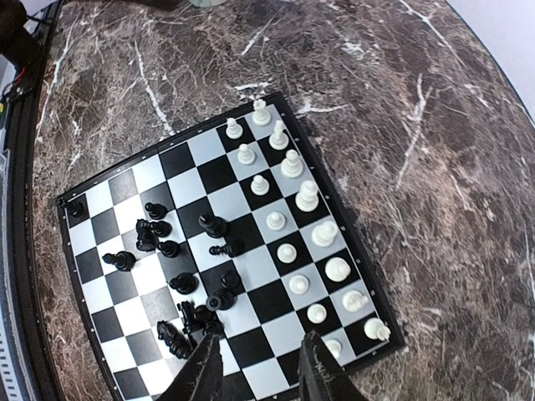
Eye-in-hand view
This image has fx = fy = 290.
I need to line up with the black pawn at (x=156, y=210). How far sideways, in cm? Left 9.7 cm.
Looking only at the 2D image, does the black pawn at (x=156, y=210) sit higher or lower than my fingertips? Higher.
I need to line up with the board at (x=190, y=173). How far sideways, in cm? Left 6.8 cm.
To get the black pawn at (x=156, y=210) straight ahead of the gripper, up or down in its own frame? Down.
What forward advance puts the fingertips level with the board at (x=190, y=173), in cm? 19.3 cm.
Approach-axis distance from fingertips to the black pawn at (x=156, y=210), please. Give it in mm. 163 mm.
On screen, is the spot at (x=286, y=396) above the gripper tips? No.
